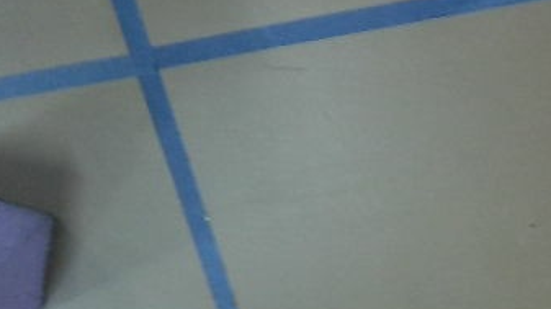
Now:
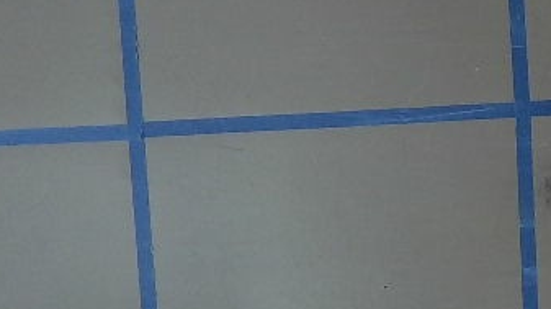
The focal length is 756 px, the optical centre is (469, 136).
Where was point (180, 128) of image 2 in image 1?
[207, 48]
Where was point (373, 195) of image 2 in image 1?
[506, 108]
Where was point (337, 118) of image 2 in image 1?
[439, 3]
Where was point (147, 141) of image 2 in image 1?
[165, 73]
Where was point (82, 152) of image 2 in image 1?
[74, 101]
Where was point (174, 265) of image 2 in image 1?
[241, 232]
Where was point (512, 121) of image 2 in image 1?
out of view
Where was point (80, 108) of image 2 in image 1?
[53, 38]
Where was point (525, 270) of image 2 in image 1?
out of view
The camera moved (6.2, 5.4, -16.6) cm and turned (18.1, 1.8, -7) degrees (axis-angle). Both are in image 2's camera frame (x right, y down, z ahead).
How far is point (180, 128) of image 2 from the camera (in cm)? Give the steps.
Same point in image 1: (207, 48)
Lens distortion: small
With the camera's turn undone = (207, 48) rotated by (-18.1, -1.8, 7) degrees = (176, 255)
Disparity in y = 255 - 128 = 127 px
Pixels from centre = 255 - 136 = 119 px
Depth = (focal length · move down - pixels from centre · move ahead) / disparity = (756 · 5.4 - 119 · (-16.6)) / 127 = (4082.4 - (-1975.4)) / 127 = 6057.8 / 127 = 47.7 cm
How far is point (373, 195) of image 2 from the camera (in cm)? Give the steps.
Same point in image 1: (506, 108)
Lens distortion: small
With the camera's turn undone = (506, 108) rotated by (-18.1, -1.8, 7) degrees = (471, 355)
Disparity in y = 355 - 195 = 160 px
Pixels from centre = 355 - 136 = 219 px
Depth = (focal length · move down - pixels from centre · move ahead) / disparity = (756 · 5.4 - 219 · (-16.6)) / 160 = (4082.4 - (-3635.4)) / 160 = 7717.8 / 160 = 48.2 cm
